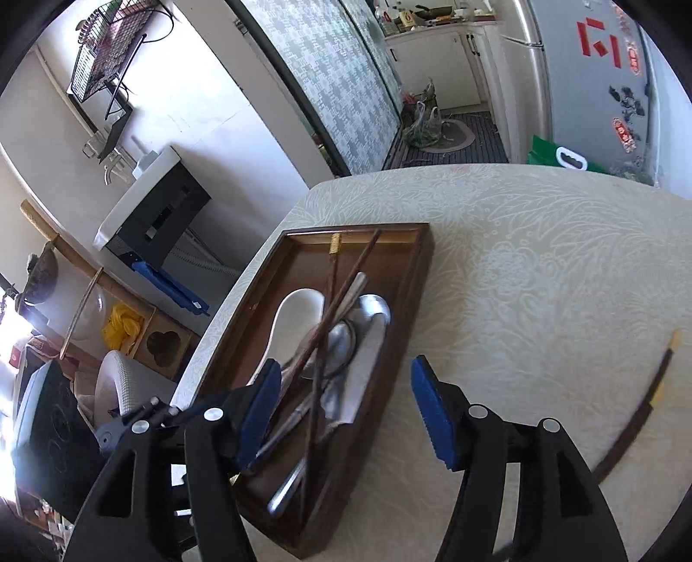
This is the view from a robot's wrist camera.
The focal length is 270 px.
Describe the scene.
A gripper with blue-padded fingers reaches over a pale patterned tabletop, where a brown tray holds spoons, other utensils and chopsticks. Another dark stick with yellowish bands lies on the right of the table. Behind it are a sink on the left, a patterned door, a fridge and part of a kitchen.
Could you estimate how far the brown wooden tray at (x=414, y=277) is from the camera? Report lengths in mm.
201 mm.
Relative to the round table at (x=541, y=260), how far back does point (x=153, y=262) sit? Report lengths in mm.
500 mm.
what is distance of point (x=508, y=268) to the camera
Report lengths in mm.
191 mm.
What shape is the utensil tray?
It is a long rectangle with raised edges.
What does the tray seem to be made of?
Dark brown wood
